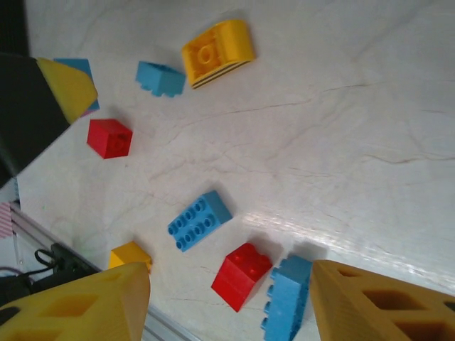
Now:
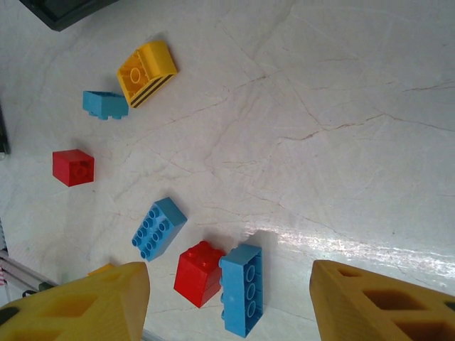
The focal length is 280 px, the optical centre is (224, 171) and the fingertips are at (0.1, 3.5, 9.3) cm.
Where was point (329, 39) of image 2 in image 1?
out of view
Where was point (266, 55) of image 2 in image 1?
[372, 60]
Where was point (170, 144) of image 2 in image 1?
[228, 136]
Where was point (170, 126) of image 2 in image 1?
[231, 116]
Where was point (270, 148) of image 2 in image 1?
[352, 164]
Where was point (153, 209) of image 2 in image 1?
[200, 202]
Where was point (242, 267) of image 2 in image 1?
[299, 285]
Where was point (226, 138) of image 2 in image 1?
[299, 143]
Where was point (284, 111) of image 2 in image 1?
[379, 127]
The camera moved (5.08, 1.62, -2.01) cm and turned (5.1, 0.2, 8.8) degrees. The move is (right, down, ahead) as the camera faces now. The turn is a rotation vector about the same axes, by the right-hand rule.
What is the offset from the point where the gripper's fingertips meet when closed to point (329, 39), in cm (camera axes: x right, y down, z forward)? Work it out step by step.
In image 1: out of view, so can't triangulate
Estimated depth ≈ 17.2 cm
Right of the camera = (x − centre x) × depth ÷ focal length = (329 − 224) × 17.2 ÷ 280 = 6.5 cm
Down from the camera = (y − centre y) × depth ÷ focal length = (39 − 171) × 17.2 ÷ 280 = -8.1 cm
Offset = (right, down, depth) − fingertips = (6.5, -8.1, 17.2) − (0.1, 3.5, 9.3) = (6.4, -11.6, 7.9) cm
Between the fingers? no
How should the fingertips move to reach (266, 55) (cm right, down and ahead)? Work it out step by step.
In image 1: (372, 60)
Lens distortion: small
With the camera's turn undone = (372, 60) rotated by (-5.1, -0.2, -8.8) degrees = (350, 68)
Parallax in x = 350 − 266 = 84 px
Pixels from centre = 350 − 224 = 126 px
Depth = (focal length × move right − pixels from centre × move ahead) ÷ parallax = (280 × 5.08 − 126 × (-2.01)) ÷ 84 = (1422.4 − (-253.26)) ÷ 84 = 1675.66 ÷ 84 = 19.9 cm
Right of the camera = (x − centre x) × depth ÷ focal length = (266 − 224) × 19.9 ÷ 280 = 3.0 cm
Down from the camera = (y − centre y) × depth ÷ focal length = (55 − 171) × 19.9 ÷ 280 = -8.2 cm
Offset = (right, down, depth) − fingertips = (3.0, -8.2, 19.9) − (0.1, 3.5, 9.3) = (2.9, -11.7, 10.6) cm
Between the fingers? no
